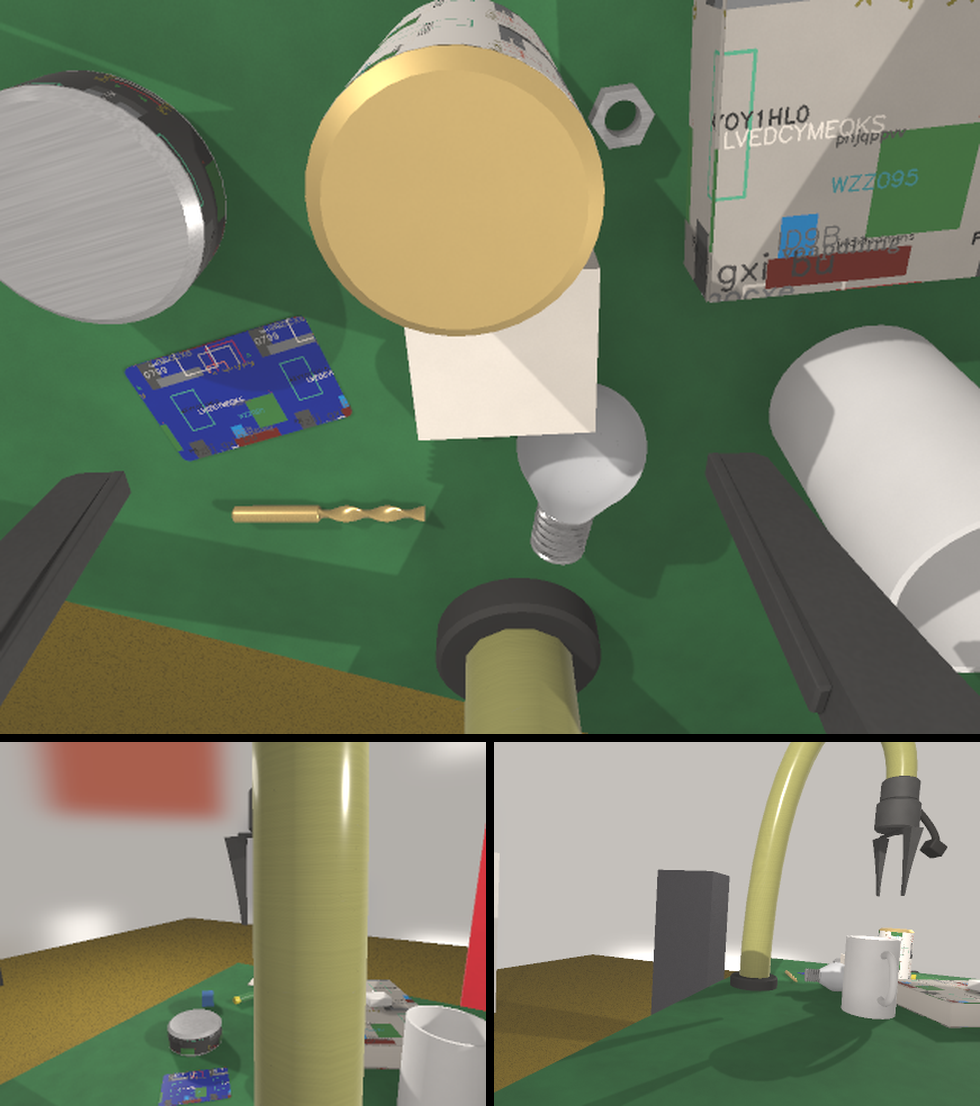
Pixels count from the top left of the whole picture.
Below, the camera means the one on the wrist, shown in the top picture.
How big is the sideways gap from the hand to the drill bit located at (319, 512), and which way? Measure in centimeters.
6.8 left

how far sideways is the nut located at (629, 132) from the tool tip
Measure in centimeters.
6.6 right

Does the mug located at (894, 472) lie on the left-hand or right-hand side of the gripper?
right

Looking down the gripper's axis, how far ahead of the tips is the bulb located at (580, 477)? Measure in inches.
5.3

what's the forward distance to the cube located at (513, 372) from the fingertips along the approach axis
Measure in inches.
4.9

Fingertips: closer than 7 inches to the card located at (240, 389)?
nope

